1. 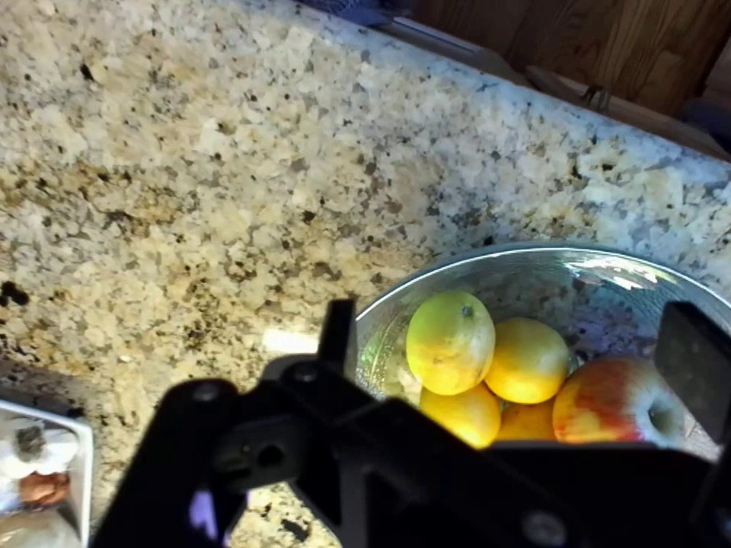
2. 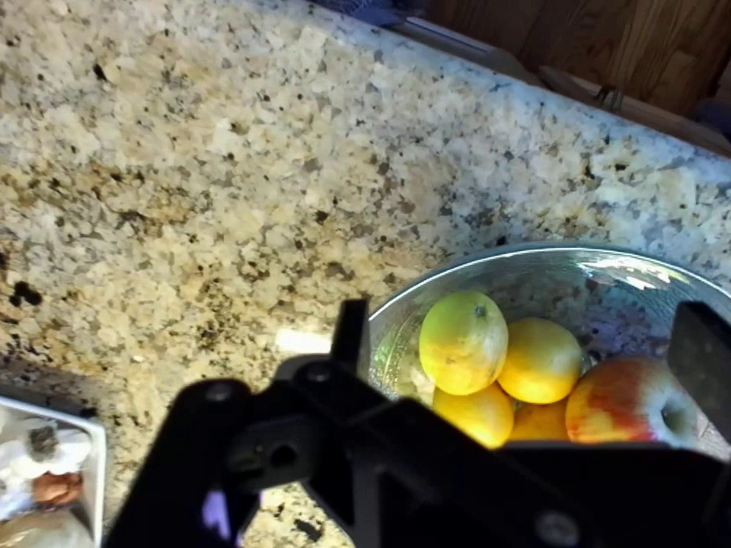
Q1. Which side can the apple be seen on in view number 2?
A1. right

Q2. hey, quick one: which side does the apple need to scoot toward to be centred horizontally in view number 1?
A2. left

